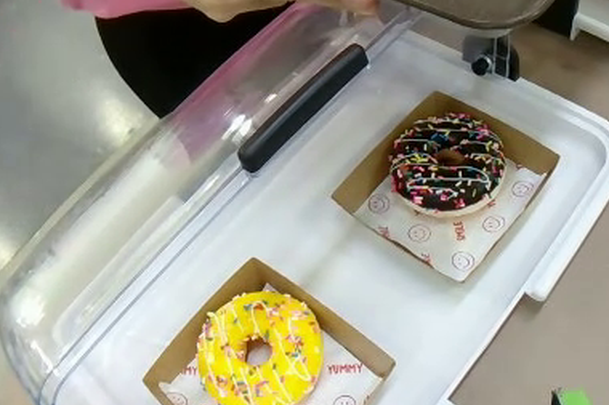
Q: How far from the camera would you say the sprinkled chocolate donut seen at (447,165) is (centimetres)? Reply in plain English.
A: The camera sees the sprinkled chocolate donut seen at (447,165) at a depth of 45.4 cm.
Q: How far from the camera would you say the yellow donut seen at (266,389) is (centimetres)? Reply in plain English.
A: The camera sees the yellow donut seen at (266,389) at a depth of 39.0 cm.
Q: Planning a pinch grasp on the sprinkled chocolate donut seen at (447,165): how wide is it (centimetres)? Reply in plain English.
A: For the sprinkled chocolate donut seen at (447,165), the width is 9.1 cm.
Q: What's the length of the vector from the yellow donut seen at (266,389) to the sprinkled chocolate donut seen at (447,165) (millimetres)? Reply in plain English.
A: The distance from the yellow donut seen at (266,389) to the sprinkled chocolate donut seen at (447,165) is 220 mm.
